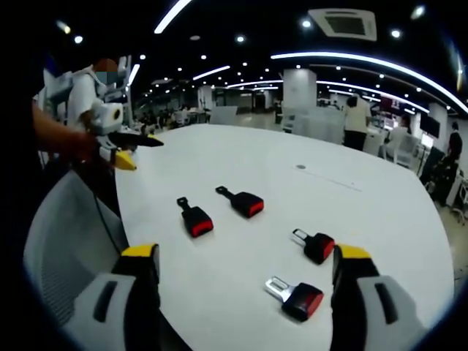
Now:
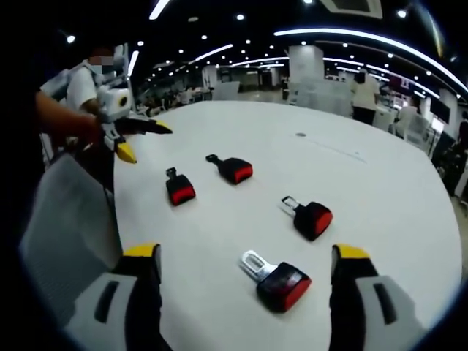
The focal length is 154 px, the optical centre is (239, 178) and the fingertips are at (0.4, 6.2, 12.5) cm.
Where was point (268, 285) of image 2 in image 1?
[291, 302]
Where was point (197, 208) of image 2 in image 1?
[215, 239]
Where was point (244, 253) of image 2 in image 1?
[268, 279]
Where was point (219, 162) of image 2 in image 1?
[231, 195]
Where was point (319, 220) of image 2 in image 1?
[325, 248]
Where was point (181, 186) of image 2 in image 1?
[200, 220]
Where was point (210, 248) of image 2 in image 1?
[235, 277]
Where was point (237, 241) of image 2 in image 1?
[258, 269]
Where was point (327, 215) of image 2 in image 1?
[332, 243]
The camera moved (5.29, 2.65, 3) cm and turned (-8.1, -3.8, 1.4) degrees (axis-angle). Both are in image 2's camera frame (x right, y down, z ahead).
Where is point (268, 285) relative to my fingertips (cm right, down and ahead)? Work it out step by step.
In image 1: (291, 302)
Lens distortion: too large to triangulate
Depth ≈ 12.8 cm
Right of the camera ≈ 2.9 cm
Down from the camera ≈ 10.9 cm
From the fingertips = (right, down, depth) − fingertips = (2.9, 10.9, 12.8) − (0.4, 6.2, 12.5) = (2.5, 4.7, 0.3) cm
Between the fingers? no
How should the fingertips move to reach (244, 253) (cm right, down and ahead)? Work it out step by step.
In image 1: (268, 279)
Lens distortion: too large to triangulate
Depth ≈ 19.0 cm
Right of the camera ≈ 0.7 cm
Down from the camera ≈ 10.1 cm
From the fingertips = (right, down, depth) − fingertips = (0.7, 10.1, 19.0) − (0.4, 6.2, 12.5) = (0.3, 3.9, 6.5) cm
Between the fingers? no
